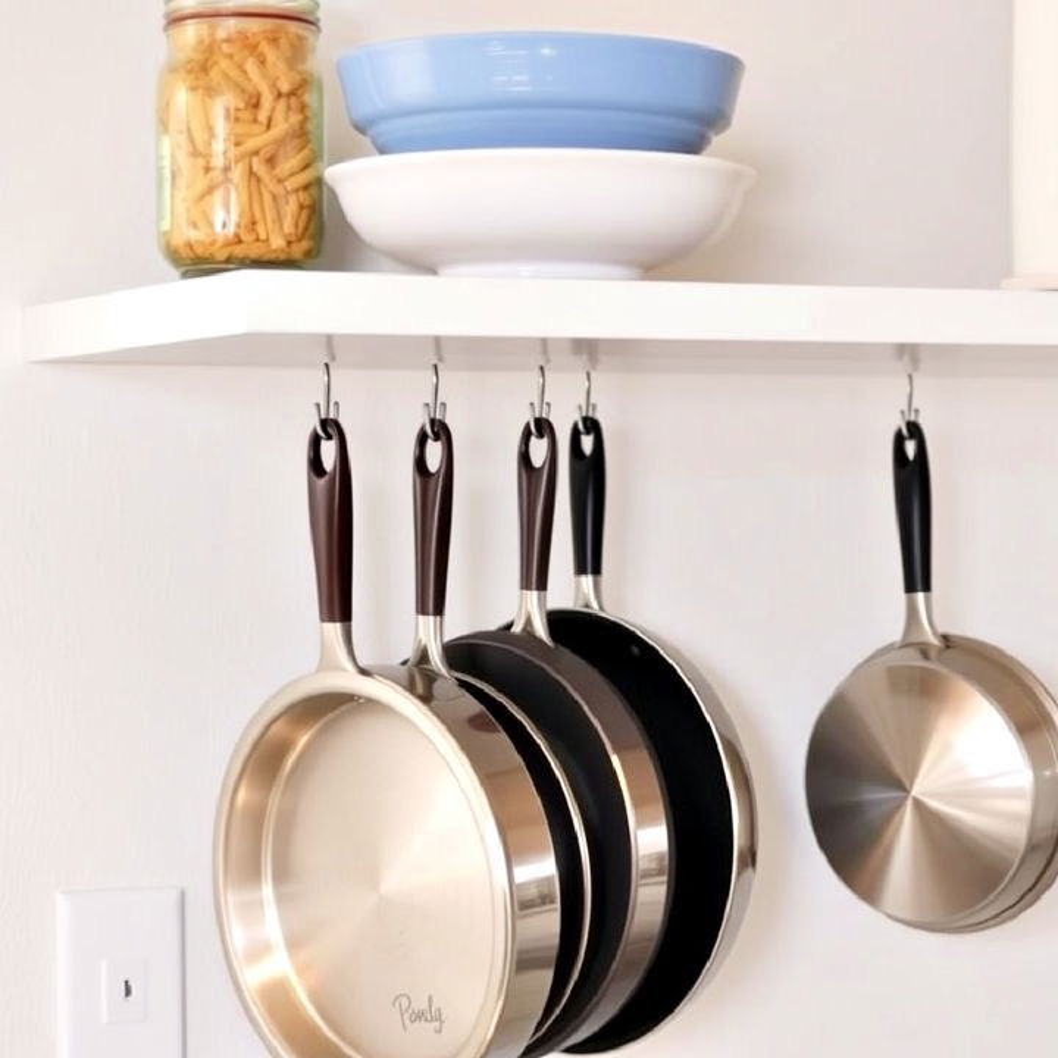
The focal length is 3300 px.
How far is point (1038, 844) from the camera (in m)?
2.261
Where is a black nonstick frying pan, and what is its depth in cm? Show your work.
Location: (681, 760)
Endpoints: (588, 416), (703, 980)
Span in the image = √((703 - 588)² + (980 - 416)²) = 576 px
True span ≈ 38.7 cm
Distance from the camera = focal length × true span / span in the image = 3300 × 38.7 / 576 = 221.7 cm
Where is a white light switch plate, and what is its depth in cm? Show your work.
Location: (121, 973)
Endpoints: (121, 891), (121, 1057)
Span in the image = 1057 - 891 = 166 px
True span ≈ 11.0 cm
Distance from the camera = focal length × true span / span in the image = 3300 × 11.0 / 166 = 218.7 cm
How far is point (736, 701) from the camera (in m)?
2.341
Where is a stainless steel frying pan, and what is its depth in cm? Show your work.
Location: (382, 851)
Endpoints: (312, 437), (418, 1054)
Span in the image = √((418 - 312)² + (1054 - 437)²) = 626 px
True span ≈ 40.1 cm
Distance from the camera = focal length × true span / span in the image = 3300 × 40.1 / 626 = 211.4 cm
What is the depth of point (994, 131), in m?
2.386
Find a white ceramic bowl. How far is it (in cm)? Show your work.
Location: (538, 210)
Endpoints: (344, 210), (738, 207)
Span in the image = √((738 - 344)² + (210 - 207)²) = 394 px
True span ≈ 23.5 cm
Distance from the camera = focal length × true span / span in the image = 3300 × 23.5 / 394 = 196.8 cm
